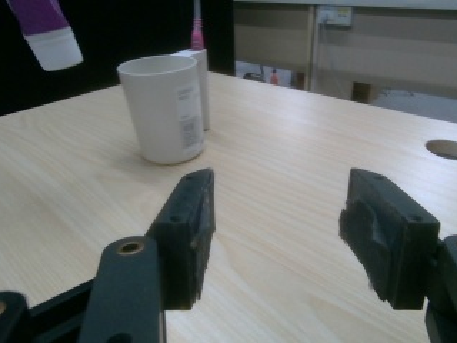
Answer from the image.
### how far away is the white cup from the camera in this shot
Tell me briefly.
Maybe 10.8 inches.

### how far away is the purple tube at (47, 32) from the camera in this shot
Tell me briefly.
Maybe 7.7 inches.

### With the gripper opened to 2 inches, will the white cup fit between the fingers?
No

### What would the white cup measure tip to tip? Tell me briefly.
Probably 4.6 inches.

